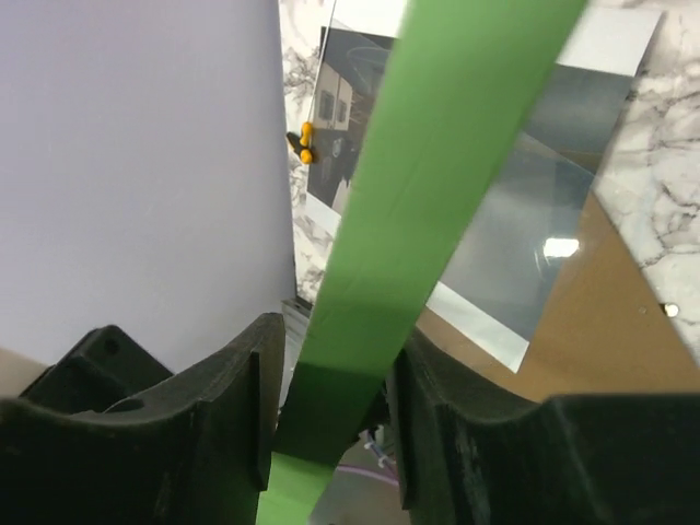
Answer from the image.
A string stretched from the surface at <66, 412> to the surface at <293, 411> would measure five inches.
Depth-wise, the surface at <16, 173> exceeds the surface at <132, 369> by thirteen inches.
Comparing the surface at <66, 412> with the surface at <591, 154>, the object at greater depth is the surface at <591, 154>.
